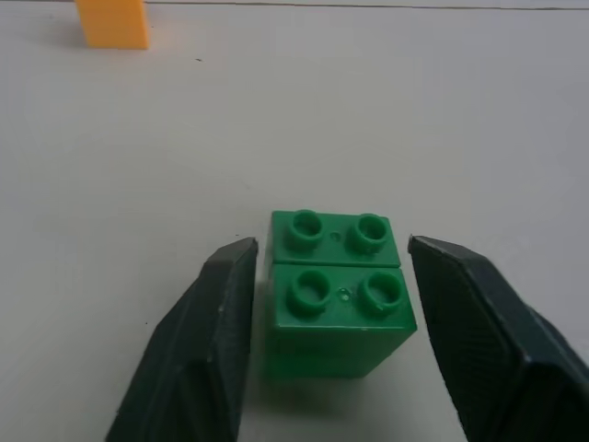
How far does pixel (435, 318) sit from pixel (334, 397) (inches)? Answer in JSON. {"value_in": 1.3}
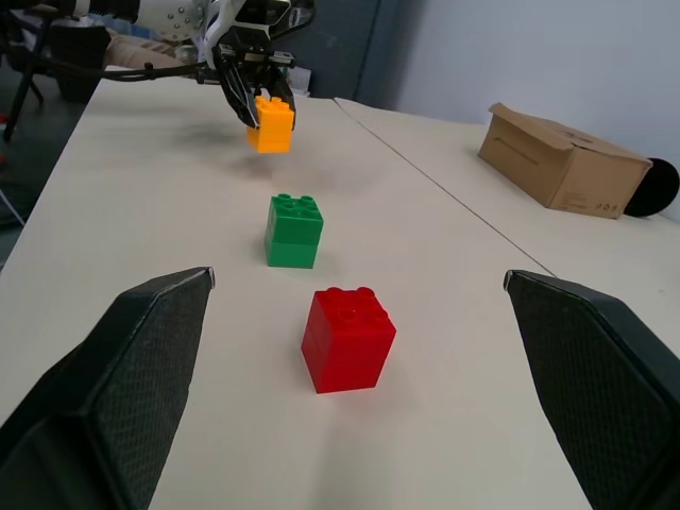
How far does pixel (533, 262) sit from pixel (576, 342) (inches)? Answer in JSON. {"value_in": 12.8}
